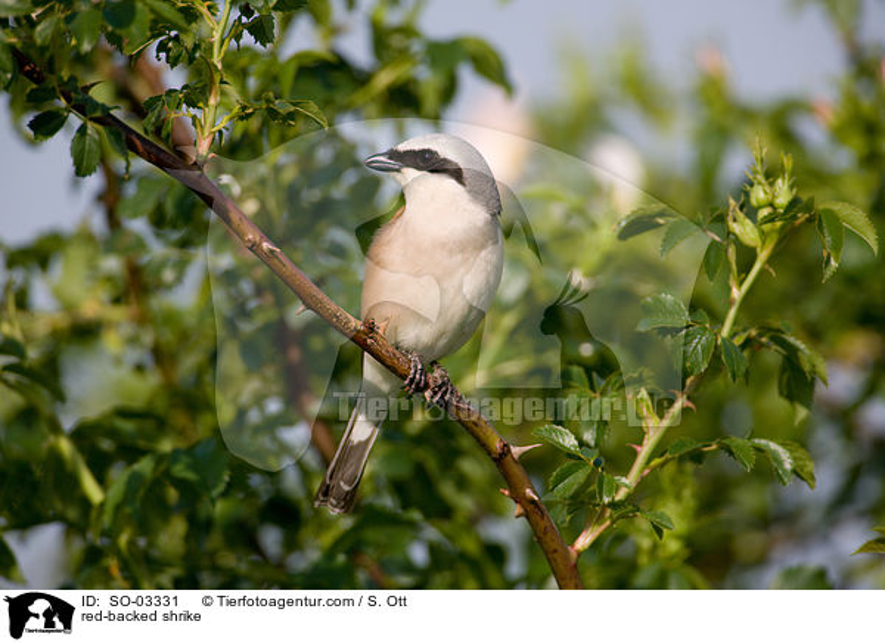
Query: Between the bird seen at 421,286 and the surface at 289,363, how far is it?
Result: 12.0 cm
Query: Between the surface at 404,42 and the stem seen at 348,331, how far is it?
Result: 27.3 cm
Query: Between the surface at 553,188 and the surface at 289,344, how far is it?
Result: 15.6 cm
Query: How far is the bird from where the picture was taken?
Result: 56.0 cm
